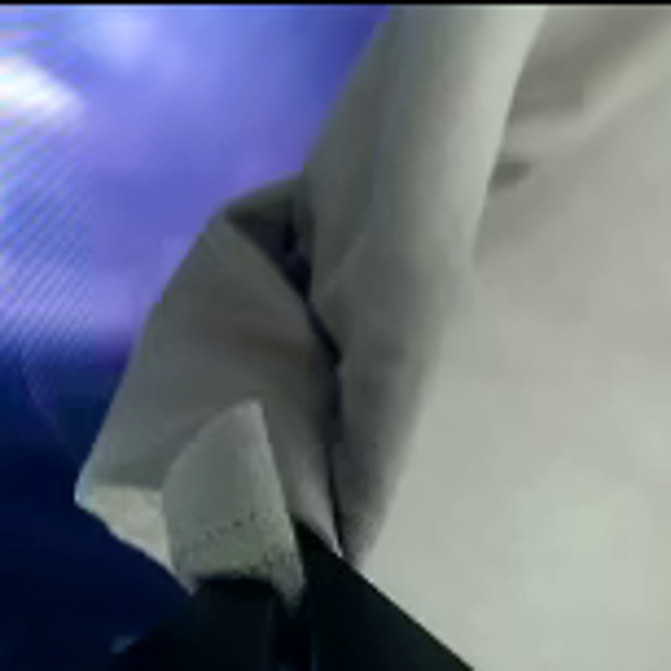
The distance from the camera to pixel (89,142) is 9 inches.
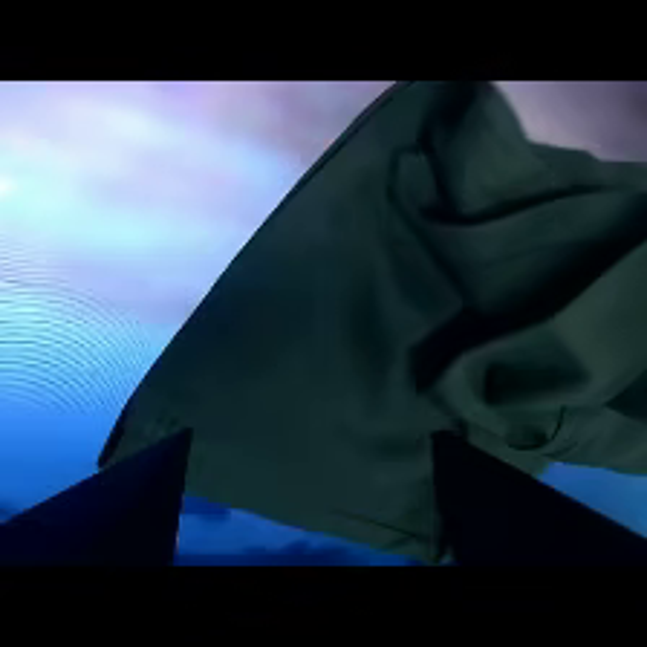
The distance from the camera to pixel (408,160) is 11 inches.
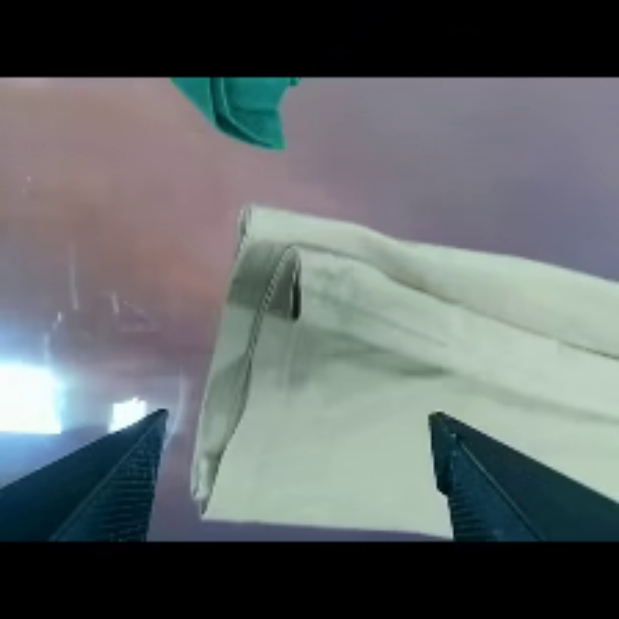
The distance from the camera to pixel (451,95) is 14 inches.
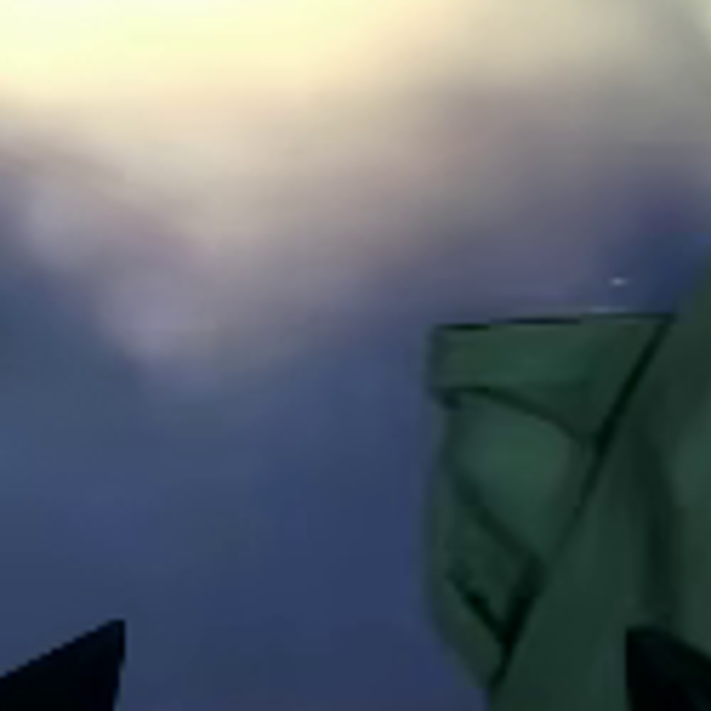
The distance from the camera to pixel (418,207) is 16 inches.
